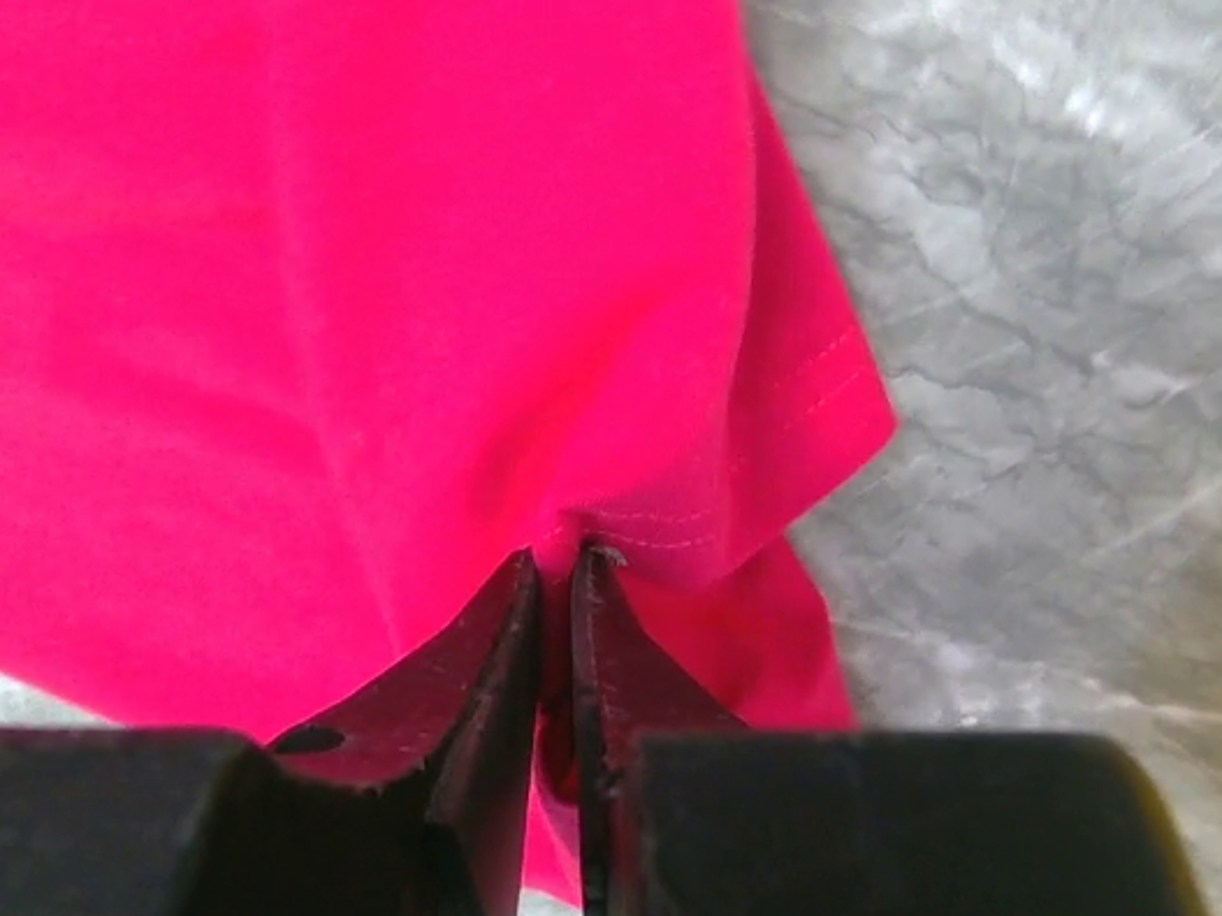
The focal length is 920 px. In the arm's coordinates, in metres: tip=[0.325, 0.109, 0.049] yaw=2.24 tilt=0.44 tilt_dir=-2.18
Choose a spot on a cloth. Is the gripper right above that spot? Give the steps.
Cloth: at (300, 265)
Going straight down, the gripper lands at: (567, 538)
Offset right in the picture ~ -0.052 m
Offset up in the picture ~ 0.042 m
Picture right, in the arm's axes = (cos(yaw), sin(yaw)) = (cos(2.24), sin(2.24)) = (-0.620, 0.784)
Picture up, in the arm's axes = (-sin(yaw), cos(yaw)) = (-0.784, -0.620)
Move = offset right * picture right + offset up * picture up = -0.052 * (-0.620, 0.784) + 0.042 * (-0.784, -0.620) = (-0.001, -0.067) m
New position = tip + move = (0.325, 0.109) + (-0.001, -0.067) = (0.324, 0.042) m
Length of the move = sqrt((-0.001)**2 + (-0.067)**2) = 0.067 m
Lined up (within 0.02 m)? 0.067 >= 0.02, so no
